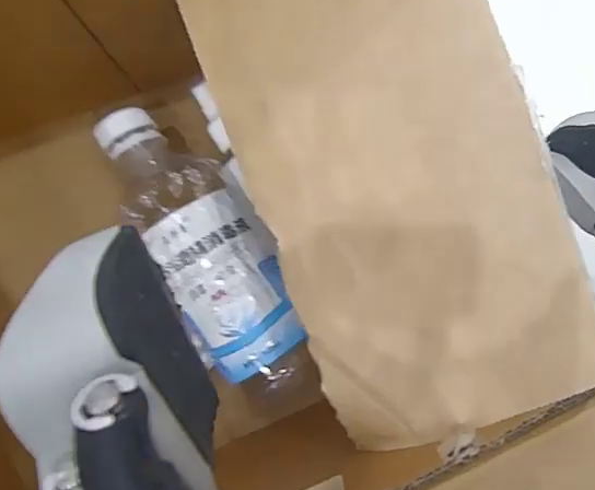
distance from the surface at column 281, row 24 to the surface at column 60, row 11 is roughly 9.4 centimetres
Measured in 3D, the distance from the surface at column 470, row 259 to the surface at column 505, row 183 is 3.3 centimetres.
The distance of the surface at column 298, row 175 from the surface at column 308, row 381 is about 16.4 centimetres.
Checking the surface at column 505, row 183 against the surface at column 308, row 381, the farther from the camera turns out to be the surface at column 308, row 381.
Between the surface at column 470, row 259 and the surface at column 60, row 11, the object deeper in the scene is the surface at column 60, row 11.
